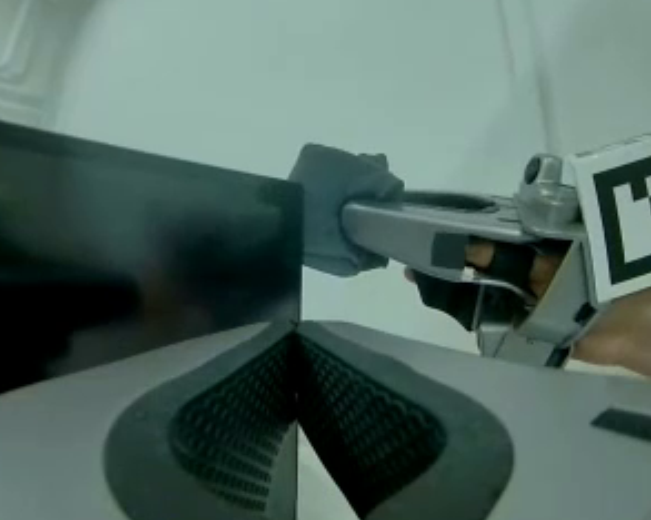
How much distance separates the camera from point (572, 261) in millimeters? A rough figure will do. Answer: Roughly 147 millimetres.
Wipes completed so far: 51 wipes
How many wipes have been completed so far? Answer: 51 wipes
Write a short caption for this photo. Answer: A hand-held gripper presses a grey cloth against the edge of a dark, glossy panel.
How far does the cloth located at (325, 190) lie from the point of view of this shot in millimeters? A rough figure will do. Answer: Roughly 210 millimetres.
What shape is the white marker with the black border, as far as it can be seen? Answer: Square, partly cut off
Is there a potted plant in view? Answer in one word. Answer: No
